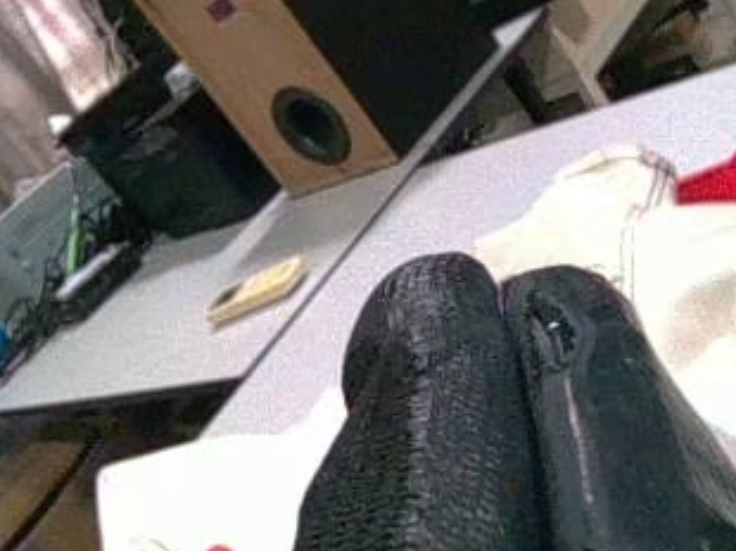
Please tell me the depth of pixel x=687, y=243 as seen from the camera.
Depth: 45.0 centimetres.

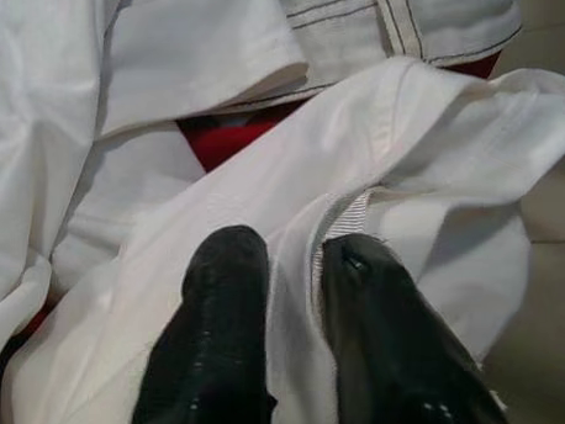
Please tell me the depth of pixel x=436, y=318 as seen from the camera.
Depth: 7.2 centimetres.

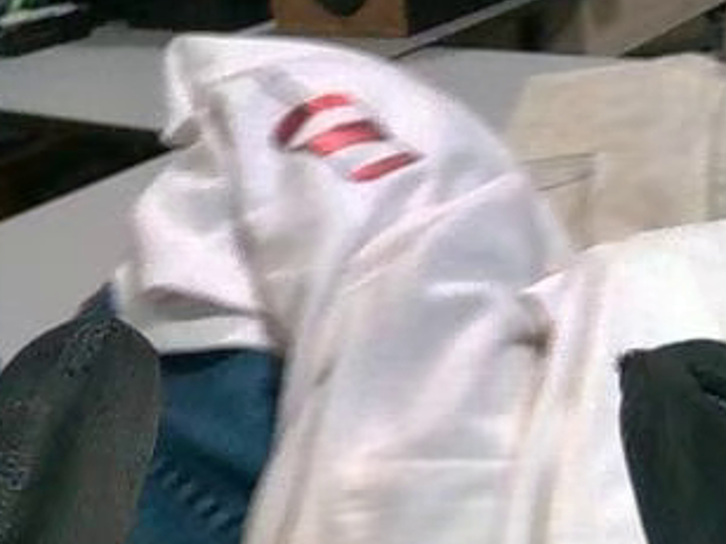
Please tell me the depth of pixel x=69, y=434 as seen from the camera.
Depth: 7.3 centimetres.

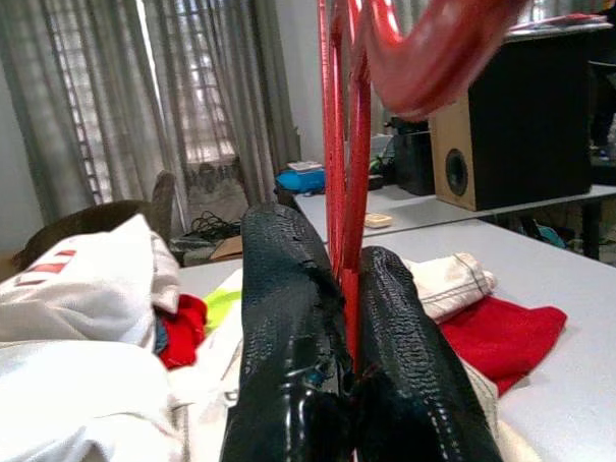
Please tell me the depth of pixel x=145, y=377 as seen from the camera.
Depth: 23.5 centimetres.

